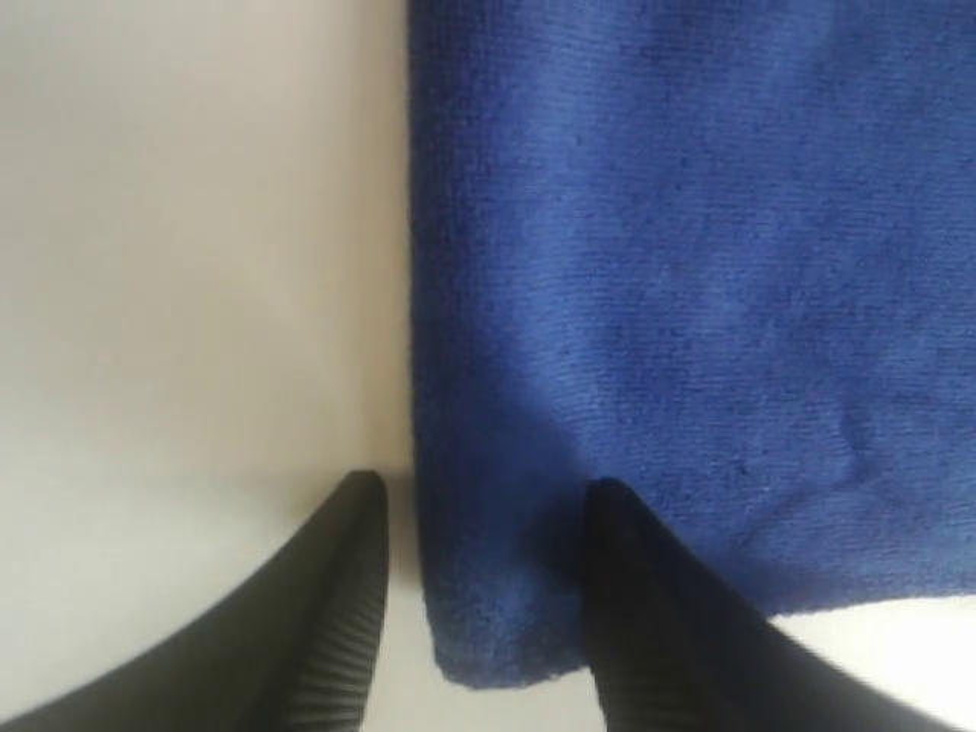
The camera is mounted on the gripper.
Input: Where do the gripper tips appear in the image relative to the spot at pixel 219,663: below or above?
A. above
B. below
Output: A
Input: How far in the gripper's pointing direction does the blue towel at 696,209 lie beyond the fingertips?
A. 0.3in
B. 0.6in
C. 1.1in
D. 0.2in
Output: C
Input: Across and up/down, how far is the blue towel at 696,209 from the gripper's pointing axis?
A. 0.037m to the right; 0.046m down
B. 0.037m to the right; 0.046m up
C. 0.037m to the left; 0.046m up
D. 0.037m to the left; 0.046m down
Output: B
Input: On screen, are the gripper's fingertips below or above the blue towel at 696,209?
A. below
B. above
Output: A
